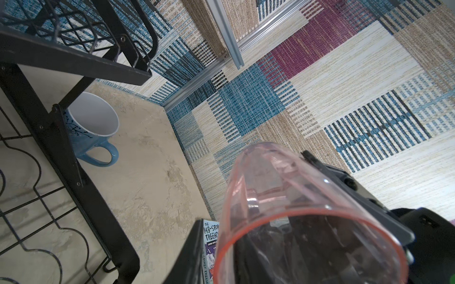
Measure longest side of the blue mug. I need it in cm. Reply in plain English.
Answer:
The actual length of the blue mug is close to 12.0 cm.
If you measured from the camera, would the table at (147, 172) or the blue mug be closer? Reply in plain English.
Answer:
In the depth comparison of the table and the blue mug, the closer one is the blue mug.
